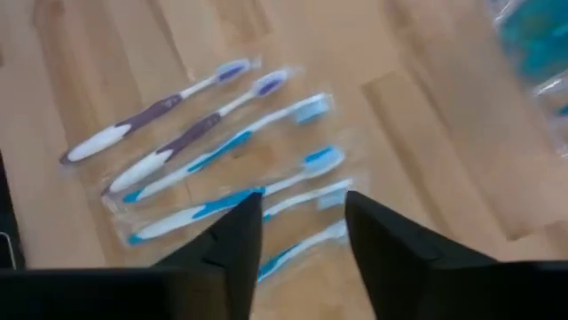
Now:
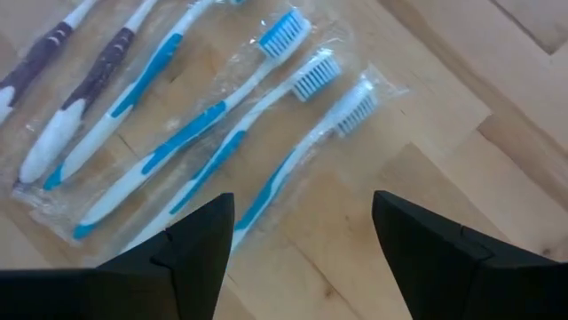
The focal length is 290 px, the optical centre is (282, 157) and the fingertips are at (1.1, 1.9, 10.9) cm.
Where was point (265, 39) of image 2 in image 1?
[309, 158]
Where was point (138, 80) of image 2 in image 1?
[213, 152]
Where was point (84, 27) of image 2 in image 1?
[190, 101]
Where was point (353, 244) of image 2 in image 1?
out of view
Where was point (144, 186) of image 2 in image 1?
[190, 226]
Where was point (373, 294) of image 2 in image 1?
out of view
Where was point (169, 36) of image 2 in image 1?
[245, 130]
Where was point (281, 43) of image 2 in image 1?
[319, 165]
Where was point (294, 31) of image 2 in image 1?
[330, 161]
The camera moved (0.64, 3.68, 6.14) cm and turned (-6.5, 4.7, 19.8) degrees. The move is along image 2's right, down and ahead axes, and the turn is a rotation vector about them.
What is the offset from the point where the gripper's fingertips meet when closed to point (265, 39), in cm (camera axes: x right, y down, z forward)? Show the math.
Match in image 1: (309, 158)
Lens distortion: small
With the camera's turn undone = (309, 158) rotated by (6.5, -4.7, -19.8) degrees = (279, 120)
Parallax in y = 120 - 39 = 81 px
Pixels from centre = 120 - 157 = -37 px
Depth = (focal length * move down - pixels from centre * move ahead) / parallax = (290 * 3.68 - (-37) * 6.14) / 81 = (1067.2 - (-227.18)) / 81 = 1294.38 / 81 = 16.0 cm
Right of the camera = (x - centre x) * depth / focal length = (265 - 282) * 16.0 / 290 = -0.9 cm
Down from the camera = (y - centre y) * depth / focal length = (39 - 157) * 16.0 / 290 = -6.5 cm
Offset = (right, down, depth) - fingertips = (-0.9, -6.5, 16.0) - (1.1, 1.9, 10.9) = (-2.0, -8.4, 5.1) cm
Between the fingers? no
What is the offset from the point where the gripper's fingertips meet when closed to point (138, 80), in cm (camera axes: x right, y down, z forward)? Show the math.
Match in image 1: (213, 152)
Lens distortion: small
With the camera's turn undone = (213, 152) rotated by (6.5, -4.7, -19.8) degrees = (184, 148)
Parallax in y = 148 - 80 = 68 px
Pixels from centre = 148 - 157 = -9 px
Depth = (focal length * move down - pixels from centre * move ahead) / parallax = (290 * 3.68 - (-9) * 6.14) / 68 = (1067.2 - (-55.26)) / 68 = 1122.46 / 68 = 16.5 cm
Right of the camera ≈ -8.3 cm
Down from the camera ≈ -4.5 cm
Offset = (right, down, depth) - fingertips = (-8.3, -4.5, 16.5) - (1.1, 1.9, 10.9) = (-9.4, -6.4, 5.6) cm
Between the fingers? no
